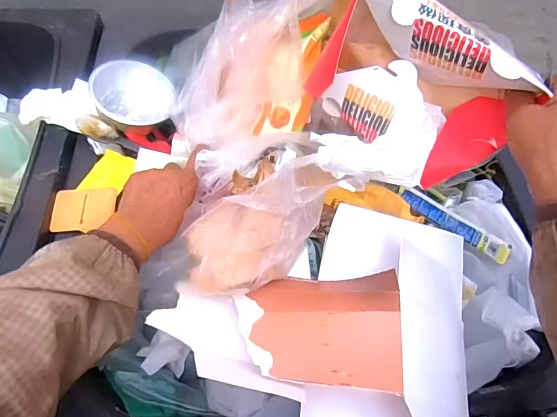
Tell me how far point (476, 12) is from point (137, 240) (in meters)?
2.59

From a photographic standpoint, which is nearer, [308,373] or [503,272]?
[308,373]

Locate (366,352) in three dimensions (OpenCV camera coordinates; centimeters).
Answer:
(7.2, 11.8, 32.3)

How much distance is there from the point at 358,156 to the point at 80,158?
0.35 m

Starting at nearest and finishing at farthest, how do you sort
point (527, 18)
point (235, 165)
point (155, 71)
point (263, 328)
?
point (263, 328), point (235, 165), point (155, 71), point (527, 18)

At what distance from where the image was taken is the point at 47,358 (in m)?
0.27

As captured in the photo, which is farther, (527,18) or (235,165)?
(527,18)

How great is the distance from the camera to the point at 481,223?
477 millimetres

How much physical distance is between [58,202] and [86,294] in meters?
0.18

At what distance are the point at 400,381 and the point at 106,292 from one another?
0.24m

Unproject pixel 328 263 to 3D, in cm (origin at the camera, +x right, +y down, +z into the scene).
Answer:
(5.2, 5.8, 41.7)

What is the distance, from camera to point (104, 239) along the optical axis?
354mm

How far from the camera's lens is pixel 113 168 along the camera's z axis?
47.2 cm

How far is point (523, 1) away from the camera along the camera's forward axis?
2093 millimetres

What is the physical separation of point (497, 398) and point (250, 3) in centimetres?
46.8

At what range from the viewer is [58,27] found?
59.2cm

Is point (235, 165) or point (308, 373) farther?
point (235, 165)

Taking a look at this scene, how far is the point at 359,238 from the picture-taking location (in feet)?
1.37

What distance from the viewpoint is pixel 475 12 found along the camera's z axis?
2.30 m

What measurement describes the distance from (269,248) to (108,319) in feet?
0.49

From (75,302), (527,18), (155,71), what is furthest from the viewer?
(527,18)

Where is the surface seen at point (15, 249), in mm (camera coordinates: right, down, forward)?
(-271, 42, 407)

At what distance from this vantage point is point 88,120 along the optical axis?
47.4 centimetres
